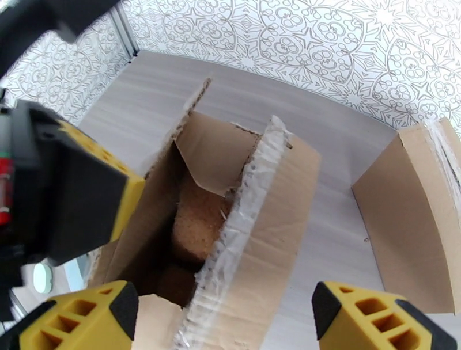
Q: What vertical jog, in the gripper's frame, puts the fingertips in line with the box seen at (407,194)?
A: down by 31mm
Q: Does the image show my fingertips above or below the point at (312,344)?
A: above
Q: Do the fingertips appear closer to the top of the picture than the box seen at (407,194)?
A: no
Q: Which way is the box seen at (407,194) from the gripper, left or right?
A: right
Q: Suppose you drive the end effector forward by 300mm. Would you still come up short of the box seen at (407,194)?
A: no
